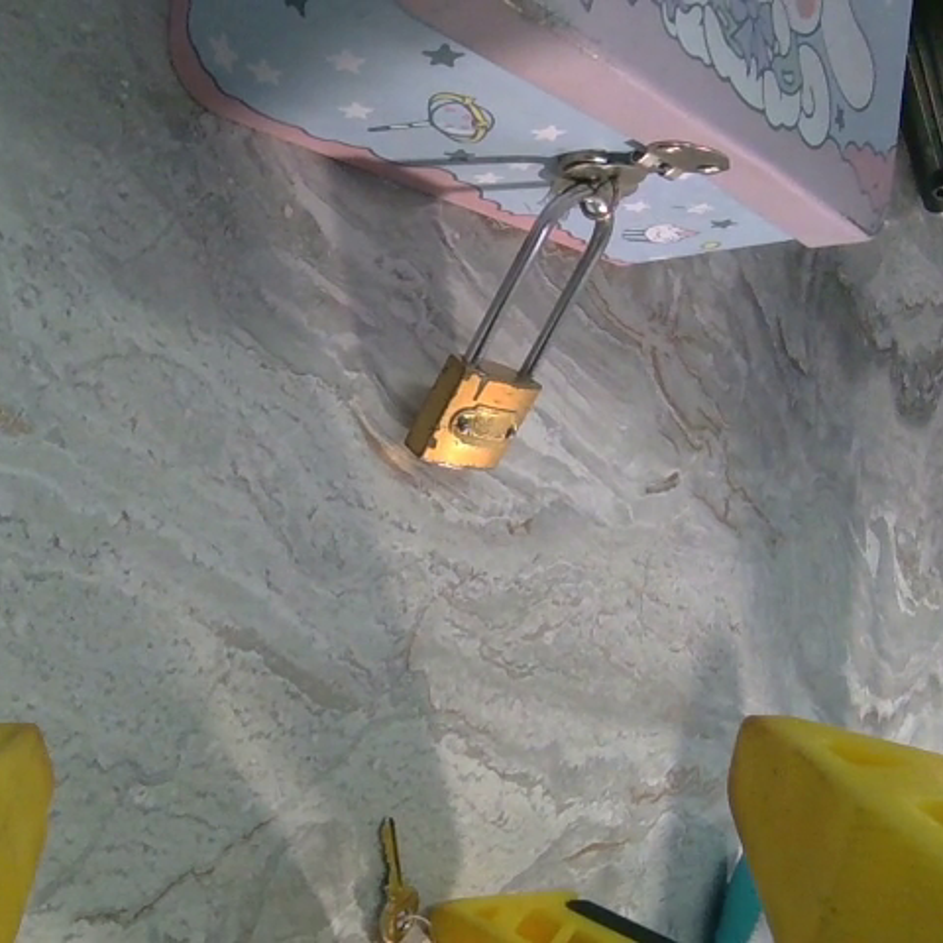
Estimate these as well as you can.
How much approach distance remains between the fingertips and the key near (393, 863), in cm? 7.1 cm
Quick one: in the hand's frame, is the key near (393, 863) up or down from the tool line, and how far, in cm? down by 11.0 cm
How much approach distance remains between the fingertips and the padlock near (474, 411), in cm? 10.5 cm
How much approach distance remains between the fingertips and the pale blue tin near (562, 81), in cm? 7.4 cm
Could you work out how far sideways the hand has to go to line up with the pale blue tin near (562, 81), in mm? right by 29 mm
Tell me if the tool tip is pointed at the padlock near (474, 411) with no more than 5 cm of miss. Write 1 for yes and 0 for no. 1
